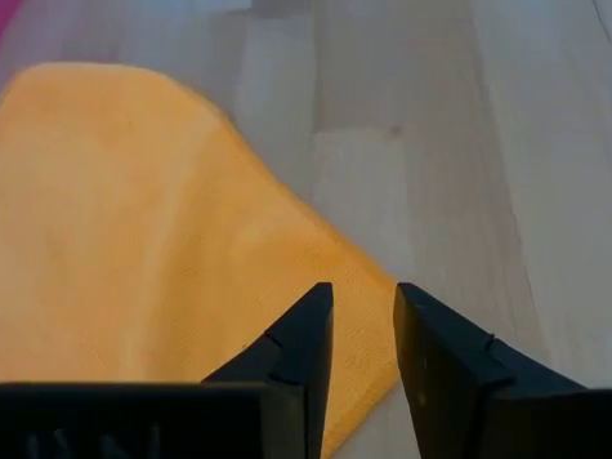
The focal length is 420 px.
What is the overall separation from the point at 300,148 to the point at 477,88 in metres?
0.10

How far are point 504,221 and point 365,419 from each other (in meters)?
0.10

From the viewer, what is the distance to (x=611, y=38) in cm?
21.7

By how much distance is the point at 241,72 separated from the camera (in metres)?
0.26

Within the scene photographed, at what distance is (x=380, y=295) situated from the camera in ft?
0.59

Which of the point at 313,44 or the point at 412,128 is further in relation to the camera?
the point at 313,44

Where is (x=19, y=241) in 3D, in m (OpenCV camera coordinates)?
(-0.157, 0.007, 0.235)

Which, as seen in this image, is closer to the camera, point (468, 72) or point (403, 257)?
point (403, 257)

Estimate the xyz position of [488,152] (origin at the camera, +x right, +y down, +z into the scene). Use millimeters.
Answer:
(90, -38, 201)

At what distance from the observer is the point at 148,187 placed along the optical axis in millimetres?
230

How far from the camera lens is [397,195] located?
0.20 meters

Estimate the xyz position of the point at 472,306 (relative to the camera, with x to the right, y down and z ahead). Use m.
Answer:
(0.070, 0.032, 0.170)

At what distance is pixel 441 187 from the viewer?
19.8cm

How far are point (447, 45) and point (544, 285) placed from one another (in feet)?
0.49

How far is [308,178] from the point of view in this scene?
0.22 meters

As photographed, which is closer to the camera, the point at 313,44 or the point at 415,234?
the point at 415,234

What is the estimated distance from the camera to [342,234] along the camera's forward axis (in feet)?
0.65

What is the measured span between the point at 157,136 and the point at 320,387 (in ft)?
0.72

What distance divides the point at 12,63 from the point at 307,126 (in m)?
0.24

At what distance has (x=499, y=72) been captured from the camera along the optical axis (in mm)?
222

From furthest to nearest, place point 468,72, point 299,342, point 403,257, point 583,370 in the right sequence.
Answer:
1. point 468,72
2. point 403,257
3. point 583,370
4. point 299,342

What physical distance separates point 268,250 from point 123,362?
3.24 inches

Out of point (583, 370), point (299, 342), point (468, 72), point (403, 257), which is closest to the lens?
point (299, 342)
